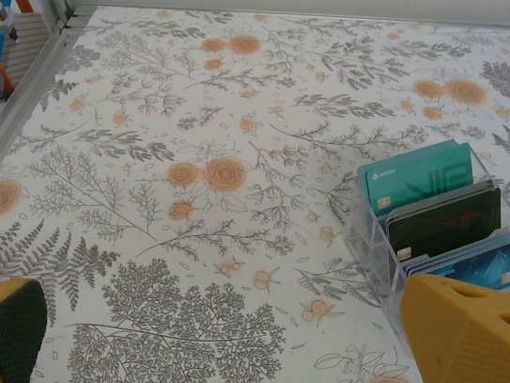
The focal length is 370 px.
What is the projected distance from the fingertips to the blue credit card @ (492, 269) along the approach direction? 13.0 centimeters along the approach axis.
Robot, how far forward along the approach axis is the card holder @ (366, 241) from your fingertips? The card holder is 15.9 centimeters ahead.
Along the tool's pointing axis, how far past the tip is the teal credit card @ (400, 184)? 17.2 centimeters ahead.
If you want to line up with the card holder, is it a left or a right move? Right!
How much lateral travel brings the tool tip in line with the blue credit card @ (492, 269)? Something like 19.1 centimeters to the right.
How far laterally do the gripper fingers have to travel to be aligned with the teal credit card @ (400, 184)? 13.6 centimeters to the right, more or less.
